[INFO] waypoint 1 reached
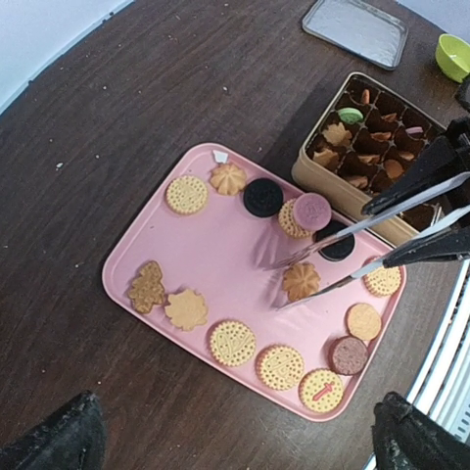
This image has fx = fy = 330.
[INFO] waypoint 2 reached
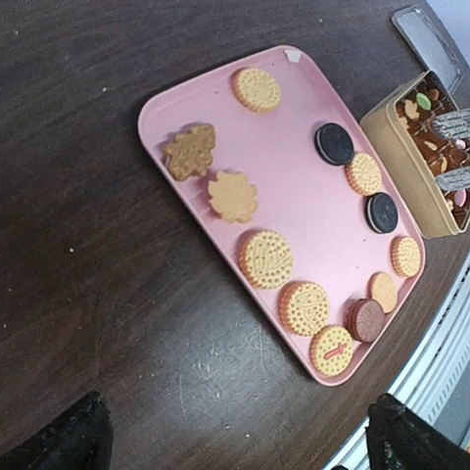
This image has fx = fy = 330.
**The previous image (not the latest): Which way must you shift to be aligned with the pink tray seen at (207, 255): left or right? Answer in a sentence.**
Relative to my fingers, the pink tray seen at (207, 255) is on my left.

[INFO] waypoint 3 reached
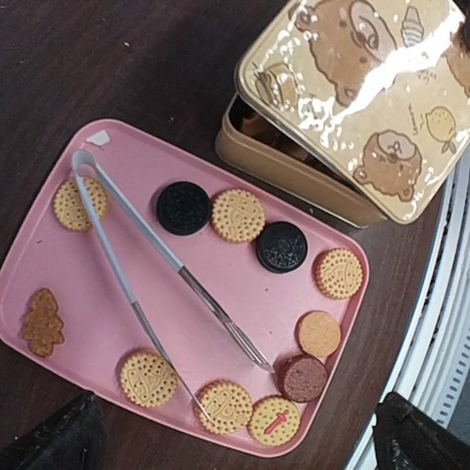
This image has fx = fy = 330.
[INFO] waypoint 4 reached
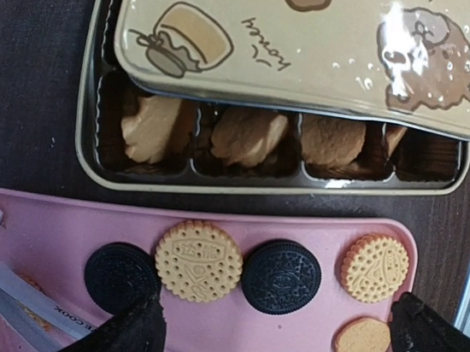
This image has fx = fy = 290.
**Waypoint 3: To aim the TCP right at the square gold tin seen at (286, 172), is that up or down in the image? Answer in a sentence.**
In the camera picture, the jaws need to travel toward the square gold tin seen at (286, 172) by going up.

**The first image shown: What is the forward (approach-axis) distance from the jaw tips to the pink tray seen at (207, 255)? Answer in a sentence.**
The approach-axis offset between the TCP and the pink tray seen at (207, 255) is 26.2cm.

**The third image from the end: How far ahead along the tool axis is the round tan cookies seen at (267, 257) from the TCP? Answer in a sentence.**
Projected onto the approach axis, the distance from the fingertips to the round tan cookies seen at (267, 257) comes to 17.6cm.

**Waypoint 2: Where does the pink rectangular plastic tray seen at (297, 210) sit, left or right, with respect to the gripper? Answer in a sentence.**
Horizontally, the pink rectangular plastic tray seen at (297, 210) is offset from the gripper to the right.

